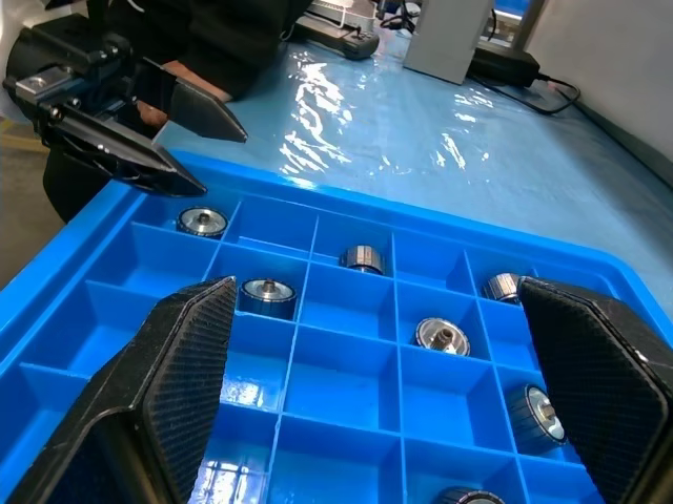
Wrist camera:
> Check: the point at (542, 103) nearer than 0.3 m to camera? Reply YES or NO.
NO
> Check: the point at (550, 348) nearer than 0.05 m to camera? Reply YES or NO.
NO
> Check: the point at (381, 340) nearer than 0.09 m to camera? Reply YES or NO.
NO
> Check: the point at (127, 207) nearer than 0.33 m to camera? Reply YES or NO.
YES
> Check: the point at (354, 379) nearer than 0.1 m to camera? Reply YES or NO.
NO
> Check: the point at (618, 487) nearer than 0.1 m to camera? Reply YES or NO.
YES
